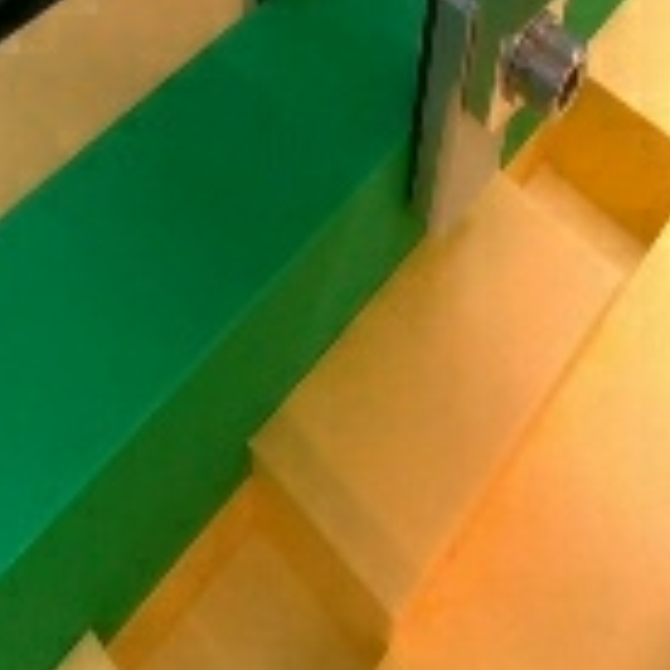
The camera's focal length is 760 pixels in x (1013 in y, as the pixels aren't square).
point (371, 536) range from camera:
0.126 metres.
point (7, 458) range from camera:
0.096 metres.
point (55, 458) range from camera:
0.097 metres.
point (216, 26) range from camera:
0.176 metres.
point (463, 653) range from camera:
0.127 metres.
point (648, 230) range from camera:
0.180 metres.
